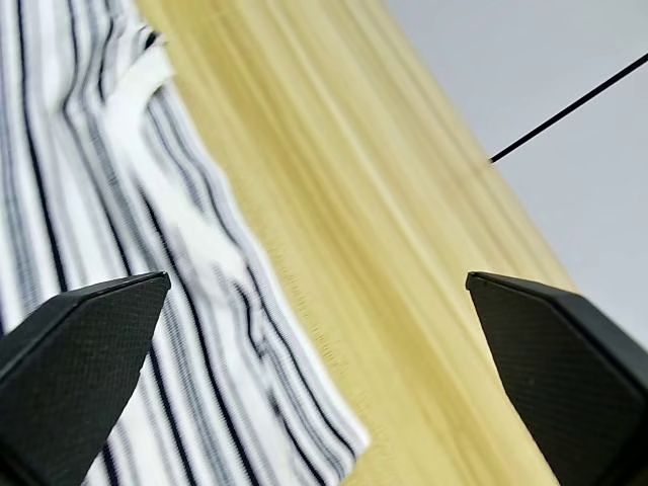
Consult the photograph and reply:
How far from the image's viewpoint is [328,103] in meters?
0.33

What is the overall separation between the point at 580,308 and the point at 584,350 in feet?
0.03

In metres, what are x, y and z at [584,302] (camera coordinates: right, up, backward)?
(0.054, -0.009, -0.063)

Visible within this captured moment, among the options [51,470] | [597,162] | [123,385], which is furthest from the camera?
[597,162]

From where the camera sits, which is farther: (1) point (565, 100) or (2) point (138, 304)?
(1) point (565, 100)

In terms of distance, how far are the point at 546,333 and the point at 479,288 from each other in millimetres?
29

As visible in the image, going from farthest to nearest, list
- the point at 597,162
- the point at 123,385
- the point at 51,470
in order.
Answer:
1. the point at 597,162
2. the point at 123,385
3. the point at 51,470

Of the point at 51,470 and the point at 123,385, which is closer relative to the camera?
the point at 51,470

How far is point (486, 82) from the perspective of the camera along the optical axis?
91.0cm

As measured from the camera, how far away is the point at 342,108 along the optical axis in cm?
34.4

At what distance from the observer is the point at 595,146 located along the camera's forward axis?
793 mm

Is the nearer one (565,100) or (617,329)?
(617,329)

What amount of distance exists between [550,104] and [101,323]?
3.649 ft

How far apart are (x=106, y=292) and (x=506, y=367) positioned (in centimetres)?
10.0

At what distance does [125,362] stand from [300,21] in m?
0.45

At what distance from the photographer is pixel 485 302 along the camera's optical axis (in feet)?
0.29

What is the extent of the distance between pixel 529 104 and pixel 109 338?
1.11 m

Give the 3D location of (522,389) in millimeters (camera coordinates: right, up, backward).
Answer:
(47, -30, -72)

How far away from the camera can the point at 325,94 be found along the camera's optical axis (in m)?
0.33

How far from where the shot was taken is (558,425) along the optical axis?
0.198ft

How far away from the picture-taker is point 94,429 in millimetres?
67

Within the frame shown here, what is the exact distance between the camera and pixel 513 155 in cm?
90.6

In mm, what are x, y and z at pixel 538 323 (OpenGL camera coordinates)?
(47, -14, -67)
